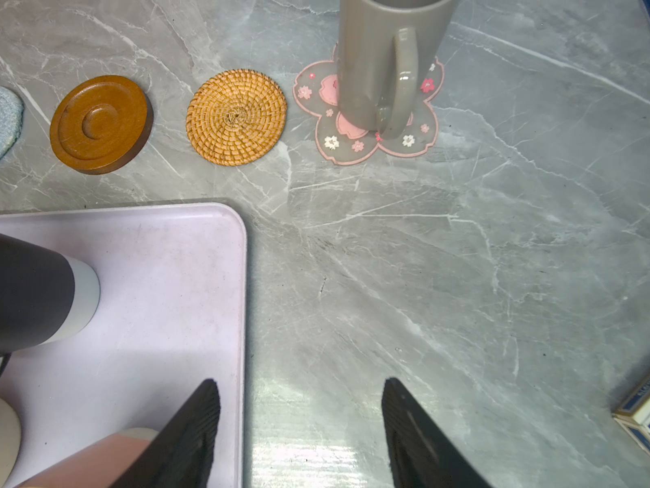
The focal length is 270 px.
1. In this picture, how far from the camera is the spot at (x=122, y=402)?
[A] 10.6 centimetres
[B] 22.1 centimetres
[B] 22.1 centimetres
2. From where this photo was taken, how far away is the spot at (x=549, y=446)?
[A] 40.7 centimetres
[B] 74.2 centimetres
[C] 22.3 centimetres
[C] 22.3 centimetres
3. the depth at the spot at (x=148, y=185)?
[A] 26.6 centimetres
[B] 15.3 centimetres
[A] 26.6 centimetres
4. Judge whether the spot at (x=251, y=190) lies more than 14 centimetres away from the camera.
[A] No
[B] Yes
[B] Yes
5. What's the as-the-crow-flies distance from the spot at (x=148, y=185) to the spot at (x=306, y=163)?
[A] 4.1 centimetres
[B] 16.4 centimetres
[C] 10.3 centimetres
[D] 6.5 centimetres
[B] 16.4 centimetres
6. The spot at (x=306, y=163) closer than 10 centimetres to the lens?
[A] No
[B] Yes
[A] No
